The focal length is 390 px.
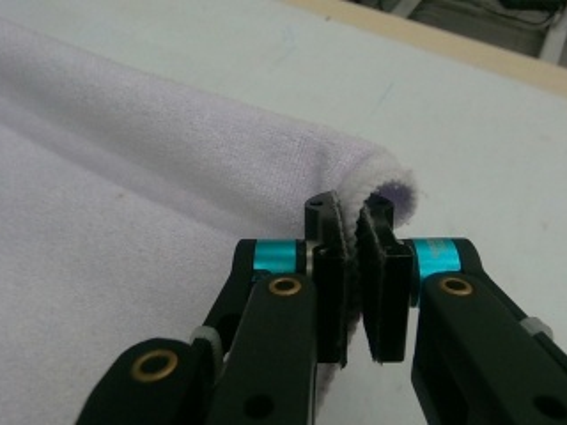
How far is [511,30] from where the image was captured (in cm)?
153.8

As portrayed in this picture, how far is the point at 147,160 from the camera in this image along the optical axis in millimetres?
176

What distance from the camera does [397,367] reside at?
0.438 feet

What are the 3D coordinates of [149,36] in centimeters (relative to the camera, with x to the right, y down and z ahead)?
(-8.9, -11.8, 26.3)

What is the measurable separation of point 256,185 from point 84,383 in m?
0.088

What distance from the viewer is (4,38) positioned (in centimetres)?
19.6

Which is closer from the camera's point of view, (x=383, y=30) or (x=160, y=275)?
(x=160, y=275)

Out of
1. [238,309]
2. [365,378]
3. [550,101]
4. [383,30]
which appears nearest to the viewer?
[238,309]

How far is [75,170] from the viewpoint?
0.617 feet

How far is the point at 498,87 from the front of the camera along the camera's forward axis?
234mm

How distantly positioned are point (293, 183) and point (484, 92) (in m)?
0.169

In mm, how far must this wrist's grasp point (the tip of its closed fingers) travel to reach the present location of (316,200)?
17

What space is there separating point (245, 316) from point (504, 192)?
16.8 centimetres

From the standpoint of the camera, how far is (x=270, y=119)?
0.142m

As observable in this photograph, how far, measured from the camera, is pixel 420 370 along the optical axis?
72 millimetres

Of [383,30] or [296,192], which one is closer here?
[296,192]

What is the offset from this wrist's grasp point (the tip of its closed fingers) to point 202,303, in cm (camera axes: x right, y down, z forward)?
(-4.6, 2.8, 3.6)

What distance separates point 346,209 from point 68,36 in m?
0.251

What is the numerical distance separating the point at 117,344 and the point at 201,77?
0.161 metres

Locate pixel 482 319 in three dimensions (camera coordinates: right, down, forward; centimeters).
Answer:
(3.1, 1.7, 5.8)

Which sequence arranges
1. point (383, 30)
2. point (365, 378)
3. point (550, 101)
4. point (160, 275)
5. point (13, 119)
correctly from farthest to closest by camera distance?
point (383, 30)
point (550, 101)
point (13, 119)
point (160, 275)
point (365, 378)

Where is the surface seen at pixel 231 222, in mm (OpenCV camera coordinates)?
(-22, 4, 167)

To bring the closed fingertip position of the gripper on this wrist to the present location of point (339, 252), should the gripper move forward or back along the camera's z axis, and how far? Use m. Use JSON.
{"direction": "back", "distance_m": 0.031}

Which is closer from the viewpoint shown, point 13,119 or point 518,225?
point 518,225

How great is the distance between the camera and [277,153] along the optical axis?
136 millimetres

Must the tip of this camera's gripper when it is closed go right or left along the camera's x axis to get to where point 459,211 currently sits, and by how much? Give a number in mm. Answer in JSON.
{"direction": "right", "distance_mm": 67}

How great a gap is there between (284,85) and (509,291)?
0.162 m
